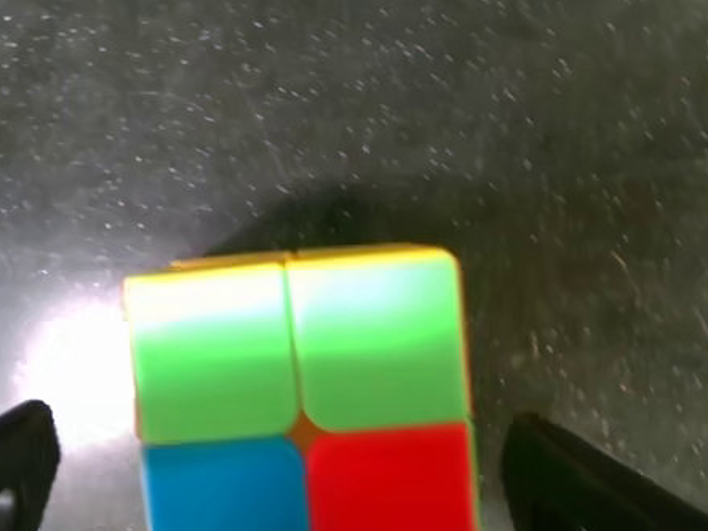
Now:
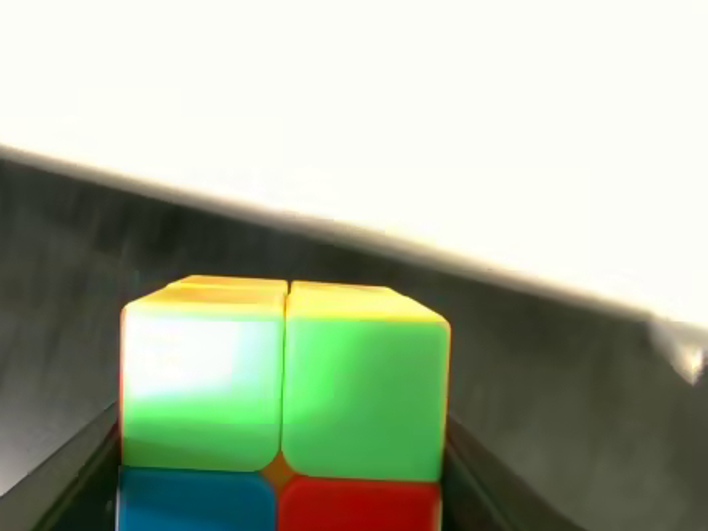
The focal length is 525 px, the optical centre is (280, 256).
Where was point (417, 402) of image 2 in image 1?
moved
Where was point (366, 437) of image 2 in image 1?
moved
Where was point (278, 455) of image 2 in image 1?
moved
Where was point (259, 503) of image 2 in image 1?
moved
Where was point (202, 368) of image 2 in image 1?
moved
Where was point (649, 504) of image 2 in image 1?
out of view
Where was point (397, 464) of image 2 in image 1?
moved
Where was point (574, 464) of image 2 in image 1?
out of view
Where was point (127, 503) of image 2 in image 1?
moved
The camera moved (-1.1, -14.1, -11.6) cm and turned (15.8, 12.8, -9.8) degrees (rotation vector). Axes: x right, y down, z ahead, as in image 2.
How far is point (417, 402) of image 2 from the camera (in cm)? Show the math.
Match in image 1: it moved, so can't triangulate
Estimated depth ≈ 8.1 cm
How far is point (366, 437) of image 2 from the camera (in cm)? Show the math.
Match in image 1: it moved, so can't triangulate
Estimated depth ≈ 8.2 cm
